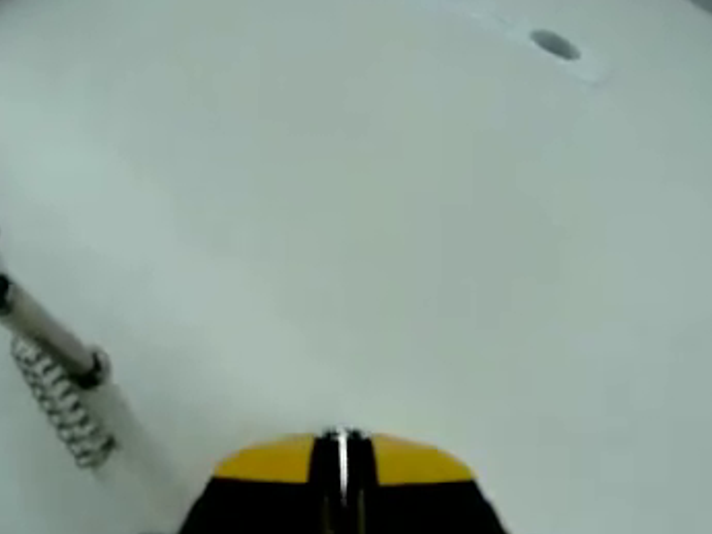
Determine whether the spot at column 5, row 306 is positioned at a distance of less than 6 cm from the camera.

no

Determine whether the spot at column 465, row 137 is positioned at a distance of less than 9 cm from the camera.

no

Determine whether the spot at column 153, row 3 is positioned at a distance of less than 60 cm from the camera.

yes

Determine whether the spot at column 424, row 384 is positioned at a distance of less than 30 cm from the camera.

yes

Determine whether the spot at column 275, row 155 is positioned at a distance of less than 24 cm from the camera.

yes

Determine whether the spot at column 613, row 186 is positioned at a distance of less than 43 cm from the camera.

yes

